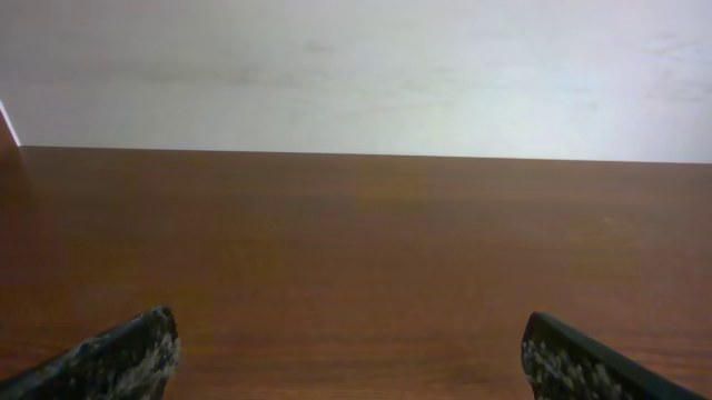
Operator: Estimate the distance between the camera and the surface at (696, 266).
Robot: 395 mm
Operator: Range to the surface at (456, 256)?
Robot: 397 mm
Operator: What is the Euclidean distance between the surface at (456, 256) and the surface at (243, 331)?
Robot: 231 mm
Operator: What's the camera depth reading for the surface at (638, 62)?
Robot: 560 mm
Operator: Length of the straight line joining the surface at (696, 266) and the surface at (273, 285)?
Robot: 459 mm
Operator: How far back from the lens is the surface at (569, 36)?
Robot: 540 mm
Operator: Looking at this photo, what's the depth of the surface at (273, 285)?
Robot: 349 mm
